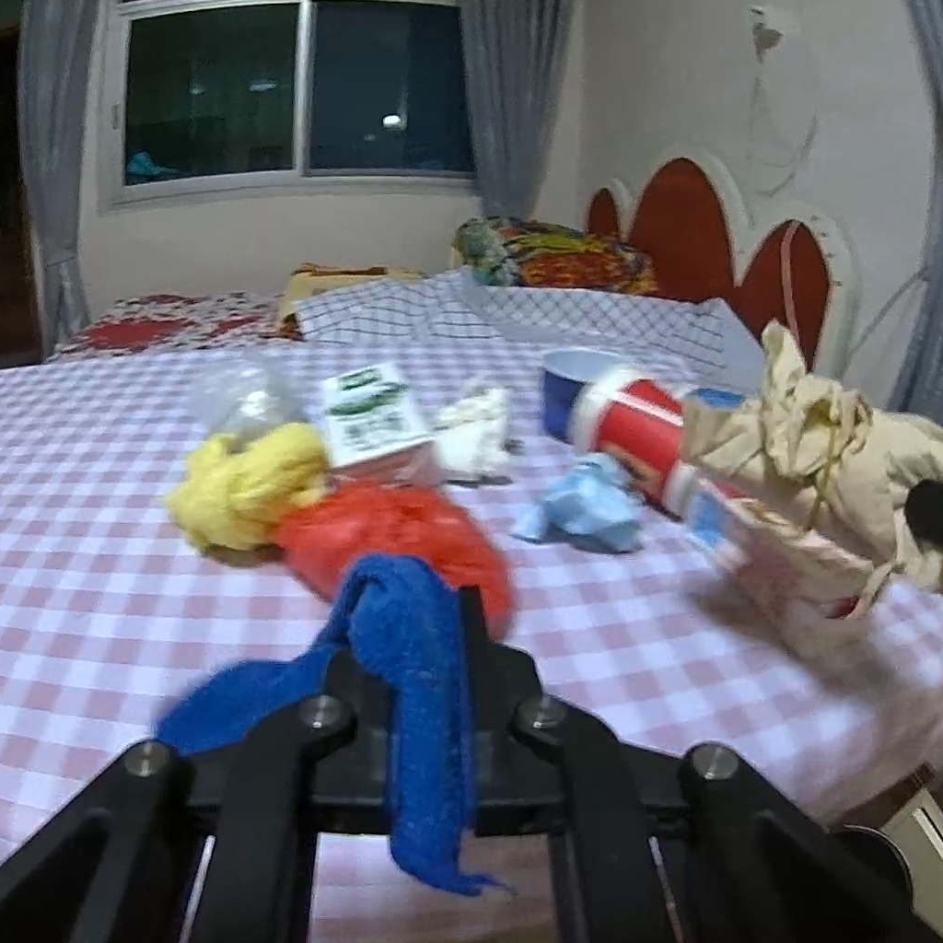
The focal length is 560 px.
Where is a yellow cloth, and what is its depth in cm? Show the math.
Pixel: (232, 498)
Edge pixels: (241, 451), (256, 547)
Apparent size = sqrt((256 - 241)^2 + (547 - 451)^2) = 97 px
Actual size: about 4.4 cm
Distance = focal length * actual size / apparent size = 560 * 4.4 / 97 = 25.4 cm
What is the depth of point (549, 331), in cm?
157.1
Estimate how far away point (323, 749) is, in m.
0.072
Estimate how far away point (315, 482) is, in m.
0.250
